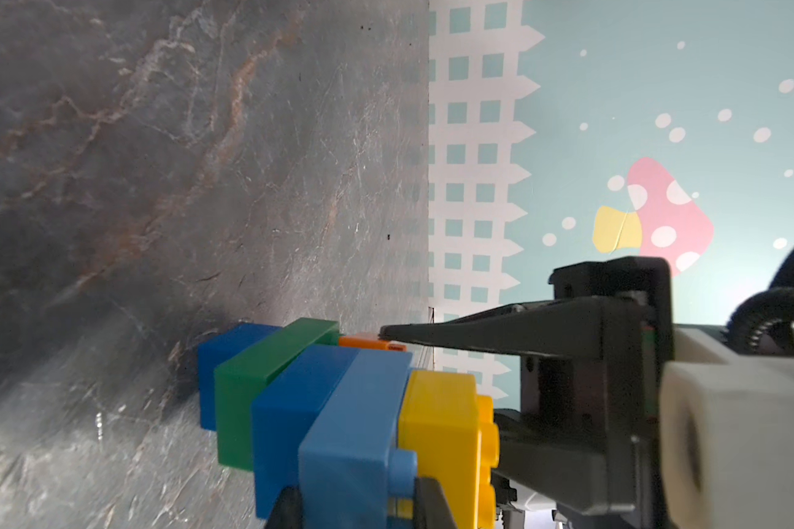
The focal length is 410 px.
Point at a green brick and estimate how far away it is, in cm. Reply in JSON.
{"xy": [250, 371], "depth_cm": 12.9}
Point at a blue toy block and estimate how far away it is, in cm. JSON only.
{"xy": [286, 409], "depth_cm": 10.8}
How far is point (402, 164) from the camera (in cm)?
46.8
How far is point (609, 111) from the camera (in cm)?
58.5
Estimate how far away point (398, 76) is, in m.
0.42
